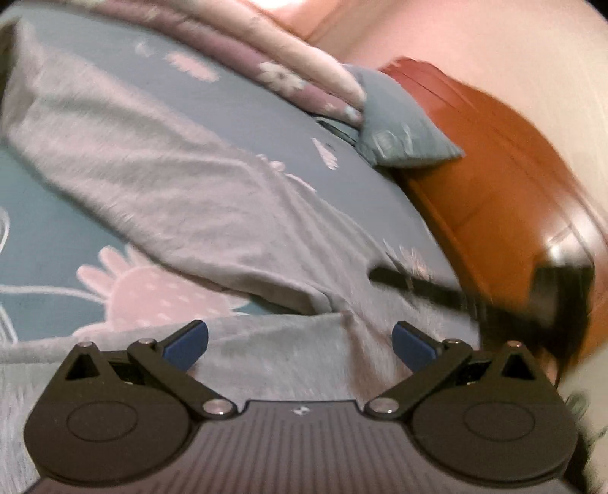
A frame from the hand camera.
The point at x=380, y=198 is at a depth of 29.5 inches.
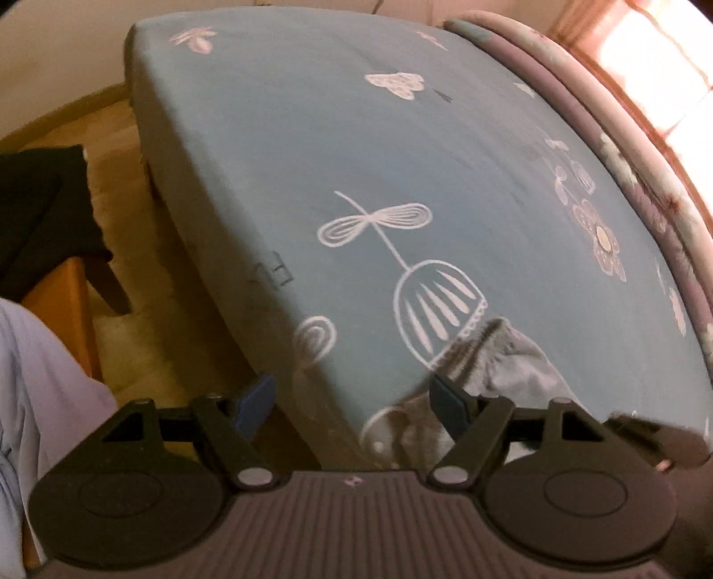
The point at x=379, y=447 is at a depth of 8.5 inches.
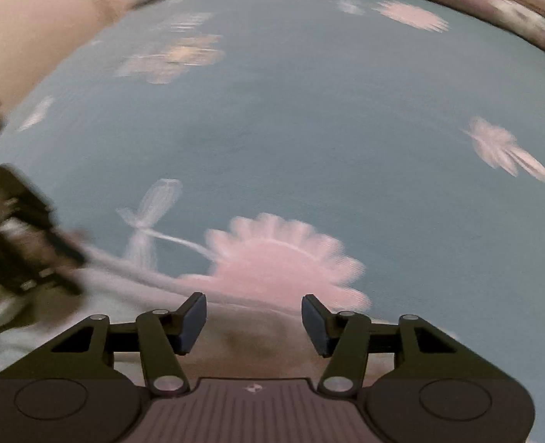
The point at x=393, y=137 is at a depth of 10.8 inches.
